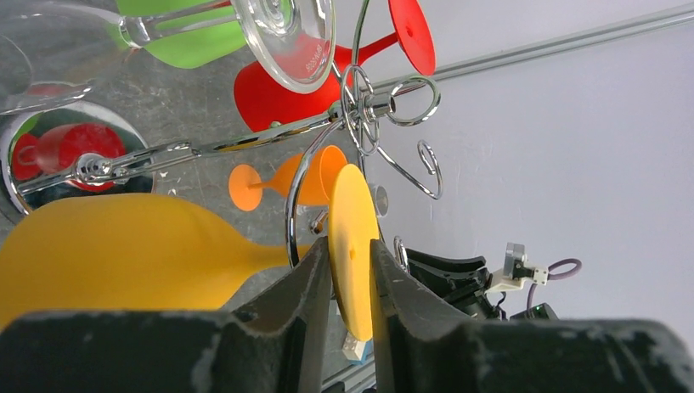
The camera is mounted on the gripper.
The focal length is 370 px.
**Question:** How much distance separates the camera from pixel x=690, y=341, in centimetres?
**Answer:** Somewhere near 67 centimetres.

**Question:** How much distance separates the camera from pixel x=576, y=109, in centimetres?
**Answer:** Somewhere near 82 centimetres.

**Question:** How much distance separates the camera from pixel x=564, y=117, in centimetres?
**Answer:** Somewhere near 83 centimetres.

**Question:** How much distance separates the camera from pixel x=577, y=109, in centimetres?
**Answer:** Somewhere near 82 centimetres.

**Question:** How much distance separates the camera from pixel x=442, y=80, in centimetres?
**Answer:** Somewhere near 98 centimetres.

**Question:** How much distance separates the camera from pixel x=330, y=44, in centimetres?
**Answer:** Somewhere near 16 centimetres.

